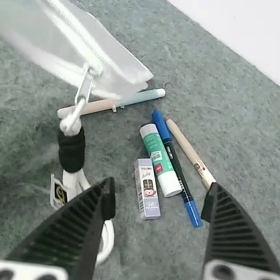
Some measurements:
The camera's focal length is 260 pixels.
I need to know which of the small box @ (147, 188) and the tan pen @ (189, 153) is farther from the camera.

The tan pen

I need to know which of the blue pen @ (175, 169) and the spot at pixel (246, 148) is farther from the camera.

The spot at pixel (246, 148)

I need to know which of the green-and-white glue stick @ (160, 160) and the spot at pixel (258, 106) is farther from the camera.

The spot at pixel (258, 106)

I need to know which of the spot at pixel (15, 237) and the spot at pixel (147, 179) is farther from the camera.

The spot at pixel (147, 179)

